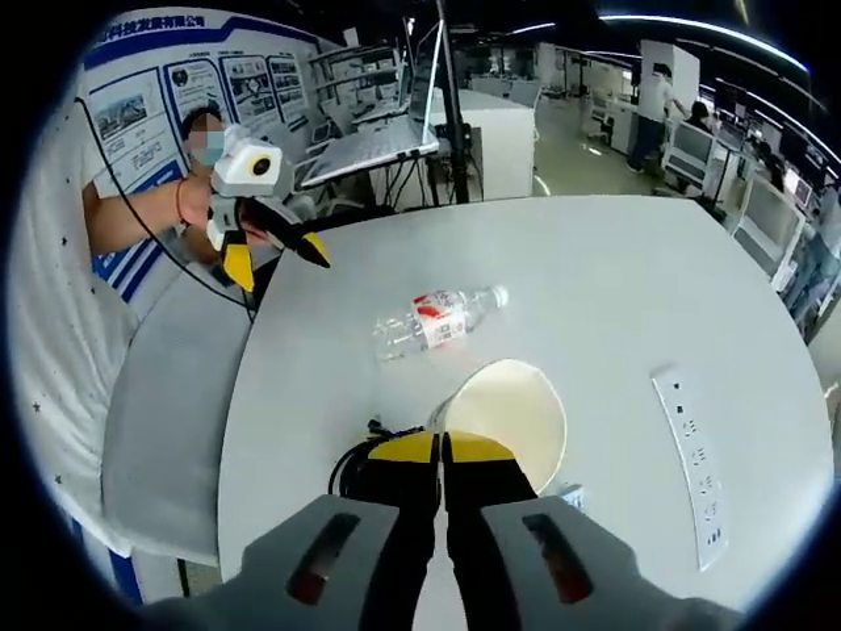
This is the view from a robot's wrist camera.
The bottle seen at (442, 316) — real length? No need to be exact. 7 inches
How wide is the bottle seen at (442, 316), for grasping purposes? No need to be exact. 2 inches
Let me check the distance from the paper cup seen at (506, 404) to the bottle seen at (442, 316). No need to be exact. 7 inches
